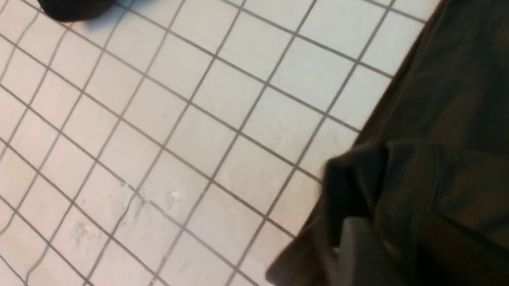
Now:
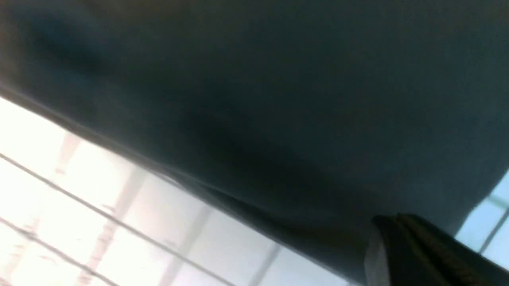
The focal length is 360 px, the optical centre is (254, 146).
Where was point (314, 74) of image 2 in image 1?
out of view
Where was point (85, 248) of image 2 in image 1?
out of view
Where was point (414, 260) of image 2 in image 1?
on the gripper
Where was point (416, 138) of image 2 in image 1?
out of view
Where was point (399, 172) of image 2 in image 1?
out of view
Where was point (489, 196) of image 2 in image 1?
out of view
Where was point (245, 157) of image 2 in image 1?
out of view
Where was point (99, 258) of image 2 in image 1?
out of view
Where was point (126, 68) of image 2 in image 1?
out of view
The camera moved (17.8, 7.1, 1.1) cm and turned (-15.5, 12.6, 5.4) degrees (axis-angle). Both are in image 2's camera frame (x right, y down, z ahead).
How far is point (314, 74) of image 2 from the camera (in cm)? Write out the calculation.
Same point in image 1: out of view, so can't triangulate
Depth by eye ≈ 19.4 cm
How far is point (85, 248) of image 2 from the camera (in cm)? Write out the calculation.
Same point in image 1: out of view, so can't triangulate
Depth by eye ≈ 23.5 cm
